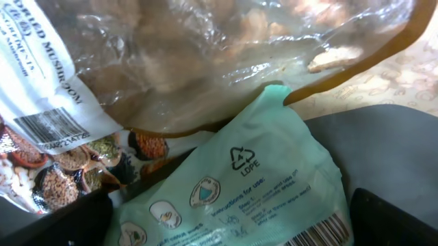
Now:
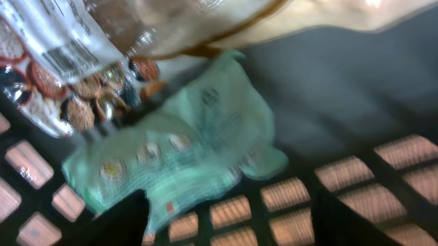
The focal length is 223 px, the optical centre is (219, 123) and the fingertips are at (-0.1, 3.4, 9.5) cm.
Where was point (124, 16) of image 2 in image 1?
[126, 84]
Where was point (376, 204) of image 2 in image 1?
out of view
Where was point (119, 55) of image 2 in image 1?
[117, 128]
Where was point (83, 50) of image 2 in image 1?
[68, 120]
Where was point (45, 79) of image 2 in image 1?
[19, 146]
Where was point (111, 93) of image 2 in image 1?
[103, 169]
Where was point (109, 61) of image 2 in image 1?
[103, 134]
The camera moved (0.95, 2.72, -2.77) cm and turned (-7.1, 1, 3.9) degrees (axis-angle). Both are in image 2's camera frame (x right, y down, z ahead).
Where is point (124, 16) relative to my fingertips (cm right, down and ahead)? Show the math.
In image 1: (126, 84)
Lens distortion: small
With the camera's turn undone = (126, 84) rotated by (7.1, -1, -3.9) degrees = (115, 61)
Parallax in y = 61 - 16 = 45 px
Pixels from centre = 61 - 123 = -62 px
Depth = (focal length · move down - pixels from centre · move ahead) / parallax = (223 · 2.72 - (-62) · (-2.77)) / 45 = (606.56 - 171.74) / 45 = 434.82 / 45 = 9.7 cm
Right of the camera = (x - centre x) · depth / focal length = (124 - 219) · 9.7 / 223 = -4.1 cm
Down from the camera = (y - centre y) · depth / focal length = (16 - 123) · 9.7 / 223 = -4.7 cm
From the fingertips = (right, down, depth) - fingertips = (-4.1, -4.7, 9.7) - (-0.1, 3.4, 9.5) = (-4.0, -8.1, 0.2) cm
If I closed now, would that point be between the fingertips? no
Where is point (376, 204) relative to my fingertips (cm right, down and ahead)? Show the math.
In image 1: out of view, so can't triangulate
Depth ≈ 10.7 cm
Right of the camera = (x - centre x) · depth / focal length = (376 - 219) · 10.7 / 223 = 7.5 cm
Down from the camera = (y - centre y) · depth / focal length = (204 - 123) · 10.7 / 223 = 3.9 cm
From the fingertips = (right, down, depth) - fingertips = (7.5, 3.9, 10.7) - (-0.1, 3.4, 9.5) = (7.6, 0.5, 1.2) cm
If I closed now, would that point be between the fingertips? no
